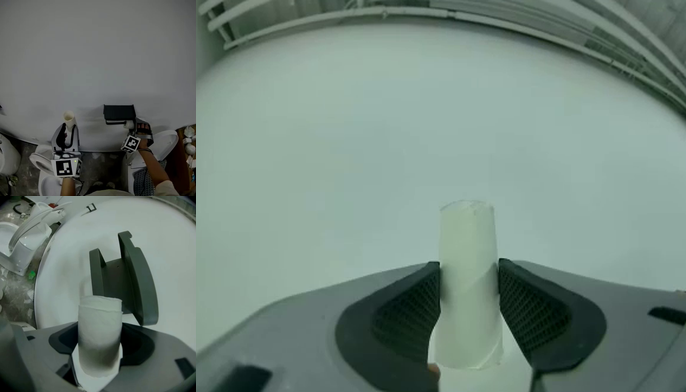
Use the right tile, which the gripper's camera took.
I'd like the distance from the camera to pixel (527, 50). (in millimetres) 789
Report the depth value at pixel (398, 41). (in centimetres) 72.4
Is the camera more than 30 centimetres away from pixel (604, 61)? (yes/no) Yes.
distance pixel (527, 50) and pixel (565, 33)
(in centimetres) 48.2
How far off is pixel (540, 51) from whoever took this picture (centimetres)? 80.0
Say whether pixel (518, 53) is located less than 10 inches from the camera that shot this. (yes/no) No.
